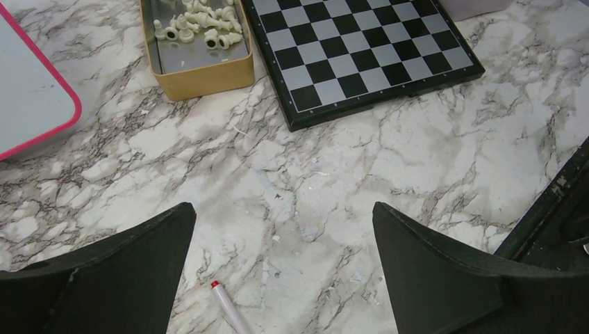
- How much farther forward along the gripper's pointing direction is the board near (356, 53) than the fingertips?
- 292 mm
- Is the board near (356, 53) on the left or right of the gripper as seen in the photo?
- right
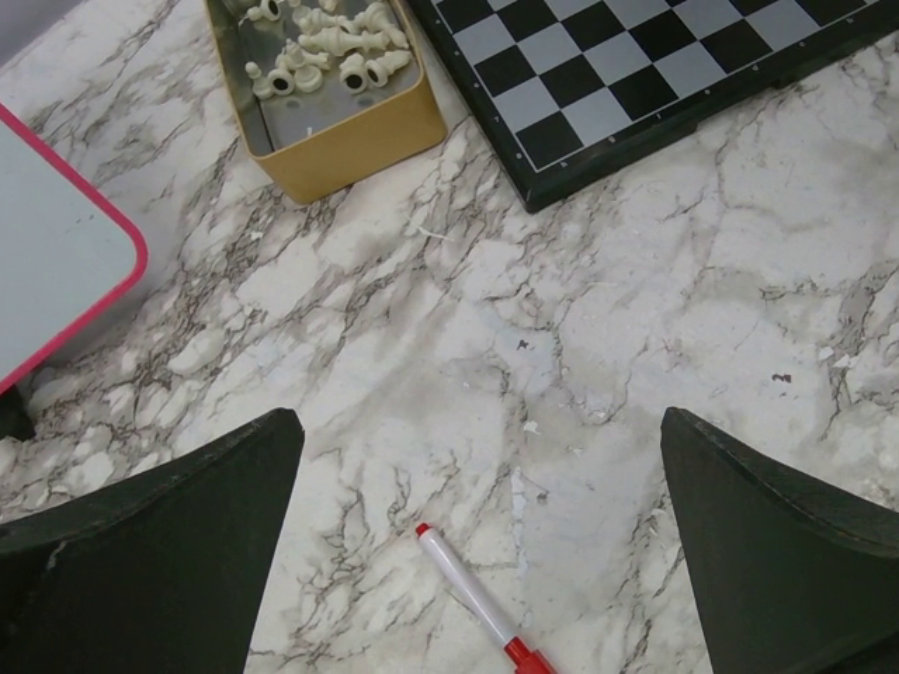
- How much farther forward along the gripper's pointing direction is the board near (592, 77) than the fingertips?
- 284 mm
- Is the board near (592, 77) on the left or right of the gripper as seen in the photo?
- right
